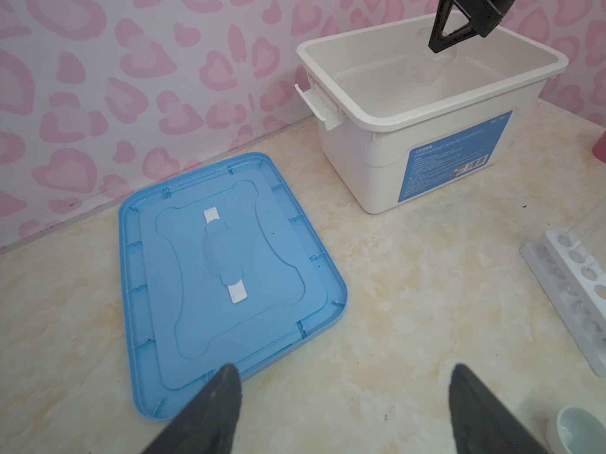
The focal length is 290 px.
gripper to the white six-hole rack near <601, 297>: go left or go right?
right
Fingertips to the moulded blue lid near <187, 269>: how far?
36.6 centimetres
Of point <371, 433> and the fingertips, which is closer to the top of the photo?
the fingertips
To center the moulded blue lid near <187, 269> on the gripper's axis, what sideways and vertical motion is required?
left: 20.4 centimetres, then down: 15.4 centimetres
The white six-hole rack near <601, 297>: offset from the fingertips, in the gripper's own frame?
right: 29.6 centimetres, then down: 13.9 centimetres, then forward: 19.0 centimetres
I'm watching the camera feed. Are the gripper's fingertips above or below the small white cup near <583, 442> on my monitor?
above
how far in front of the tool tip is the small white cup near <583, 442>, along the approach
8.5 centimetres
